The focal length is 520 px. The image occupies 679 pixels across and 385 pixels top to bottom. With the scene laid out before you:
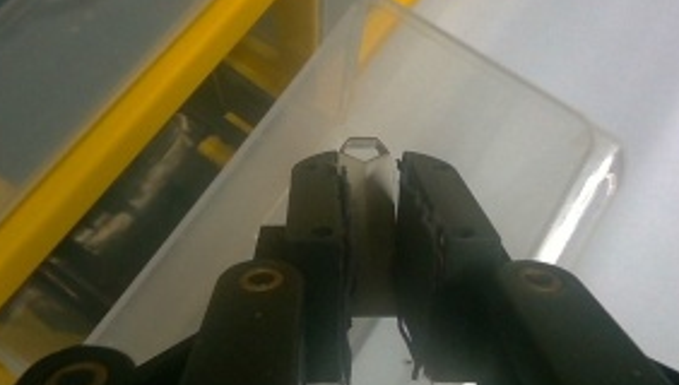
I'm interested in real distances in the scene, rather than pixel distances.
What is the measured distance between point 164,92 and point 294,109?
3.7 cm

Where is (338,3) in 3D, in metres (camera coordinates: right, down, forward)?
(0.000, -0.051, 0.138)

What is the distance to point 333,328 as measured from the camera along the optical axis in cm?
8.0

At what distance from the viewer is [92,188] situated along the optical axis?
101mm

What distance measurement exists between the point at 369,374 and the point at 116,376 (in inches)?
6.00

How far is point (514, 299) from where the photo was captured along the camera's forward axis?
0.227ft

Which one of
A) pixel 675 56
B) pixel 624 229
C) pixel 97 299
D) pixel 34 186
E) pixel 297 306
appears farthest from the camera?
pixel 675 56

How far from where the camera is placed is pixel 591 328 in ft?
0.209

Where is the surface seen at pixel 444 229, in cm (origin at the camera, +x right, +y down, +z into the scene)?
(1.6, 0.6, 8.0)

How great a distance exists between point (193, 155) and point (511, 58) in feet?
0.498

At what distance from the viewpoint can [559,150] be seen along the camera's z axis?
12.8 cm

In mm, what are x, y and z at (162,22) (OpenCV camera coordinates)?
(-35, -34, 101)

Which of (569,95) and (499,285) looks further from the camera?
(569,95)

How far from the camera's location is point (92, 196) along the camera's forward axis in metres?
0.102

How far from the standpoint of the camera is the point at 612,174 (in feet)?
0.751

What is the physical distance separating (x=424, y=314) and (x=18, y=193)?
0.075 metres

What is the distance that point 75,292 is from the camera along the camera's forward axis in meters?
0.194

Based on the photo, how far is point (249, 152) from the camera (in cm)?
12.1

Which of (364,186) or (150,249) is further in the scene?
(150,249)

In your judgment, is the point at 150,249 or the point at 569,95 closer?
the point at 150,249

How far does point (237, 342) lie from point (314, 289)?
0.020 meters

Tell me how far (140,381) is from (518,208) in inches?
7.49

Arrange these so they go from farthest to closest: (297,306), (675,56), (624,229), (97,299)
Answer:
(675,56), (624,229), (97,299), (297,306)
